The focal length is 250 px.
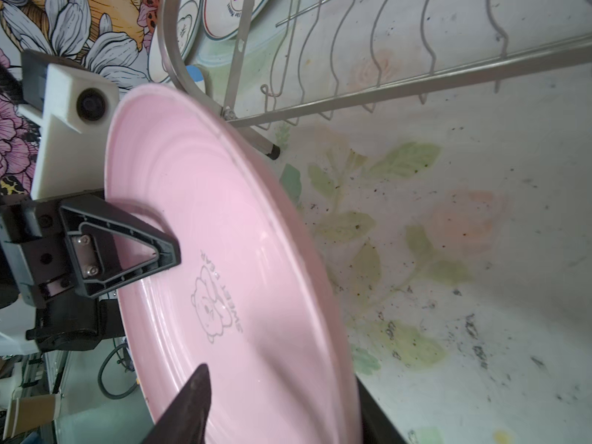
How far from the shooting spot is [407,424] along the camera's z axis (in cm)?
18.9

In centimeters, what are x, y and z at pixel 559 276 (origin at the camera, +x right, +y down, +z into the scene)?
(15.4, 3.0, 16.2)

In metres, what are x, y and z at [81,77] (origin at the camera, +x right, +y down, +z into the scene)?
(-0.127, -0.080, 0.138)

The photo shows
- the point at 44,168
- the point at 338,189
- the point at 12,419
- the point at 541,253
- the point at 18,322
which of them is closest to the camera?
the point at 44,168

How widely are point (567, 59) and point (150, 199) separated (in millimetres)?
271

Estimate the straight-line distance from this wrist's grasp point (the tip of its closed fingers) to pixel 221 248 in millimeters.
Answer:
56

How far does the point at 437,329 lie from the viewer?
0.189m

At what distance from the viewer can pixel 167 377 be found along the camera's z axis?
6.74 inches

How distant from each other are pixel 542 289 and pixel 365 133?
163mm

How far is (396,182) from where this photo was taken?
0.725ft

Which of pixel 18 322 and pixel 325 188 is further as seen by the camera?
pixel 18 322

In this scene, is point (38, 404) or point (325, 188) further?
point (38, 404)

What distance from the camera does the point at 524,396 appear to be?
0.160m

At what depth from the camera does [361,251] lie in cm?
22.8

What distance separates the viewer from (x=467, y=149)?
0.647 feet

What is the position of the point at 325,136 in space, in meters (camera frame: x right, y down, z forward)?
(0.029, -0.083, 0.268)

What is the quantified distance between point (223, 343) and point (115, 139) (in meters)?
0.121

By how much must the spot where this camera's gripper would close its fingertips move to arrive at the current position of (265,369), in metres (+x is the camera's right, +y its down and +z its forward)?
(-0.006, 0.010, 0.020)

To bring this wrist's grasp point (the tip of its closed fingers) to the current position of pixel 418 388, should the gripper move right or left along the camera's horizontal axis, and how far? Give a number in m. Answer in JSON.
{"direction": "right", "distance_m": 0.099}

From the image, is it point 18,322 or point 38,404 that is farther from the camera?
point 38,404

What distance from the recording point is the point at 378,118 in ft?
0.783

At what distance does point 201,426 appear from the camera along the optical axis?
74 mm

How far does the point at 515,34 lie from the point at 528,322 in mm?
179

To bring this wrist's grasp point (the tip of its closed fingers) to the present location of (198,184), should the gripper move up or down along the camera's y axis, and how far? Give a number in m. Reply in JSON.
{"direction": "up", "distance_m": 0.071}

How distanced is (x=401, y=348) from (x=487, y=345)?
53mm

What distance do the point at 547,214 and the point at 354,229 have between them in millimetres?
121

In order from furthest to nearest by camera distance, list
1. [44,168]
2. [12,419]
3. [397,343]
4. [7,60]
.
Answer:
[12,419], [7,60], [397,343], [44,168]
